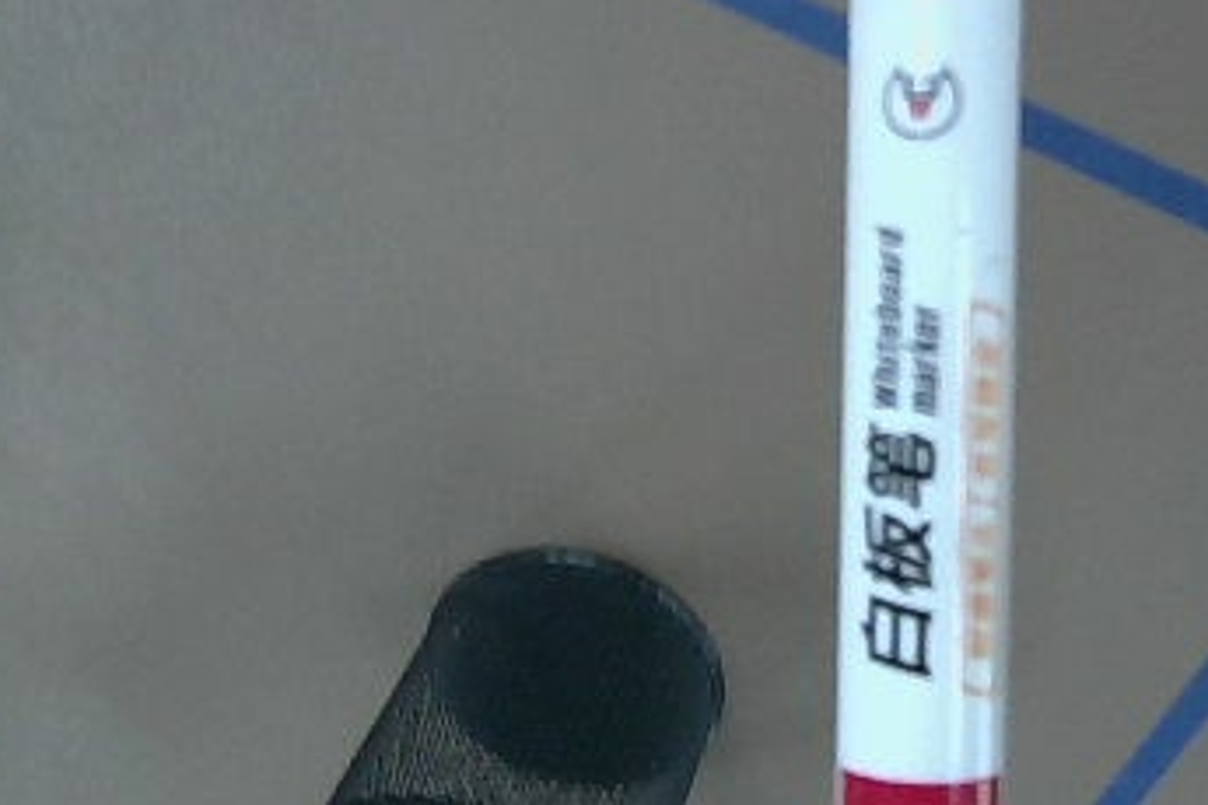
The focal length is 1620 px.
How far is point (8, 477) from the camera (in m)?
0.447
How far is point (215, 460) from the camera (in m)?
0.432
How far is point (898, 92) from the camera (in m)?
0.117
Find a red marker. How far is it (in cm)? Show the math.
Location: (936, 15)
Endpoints: (842, 500), (1007, 504)
Apparent size = sqrt((1007 - 842)^2 + (504 - 500)^2) = 165 px
True size: about 1.2 cm
Depth = focal length * true size / apparent size = 1620 * 1.2 / 165 = 11.8 cm
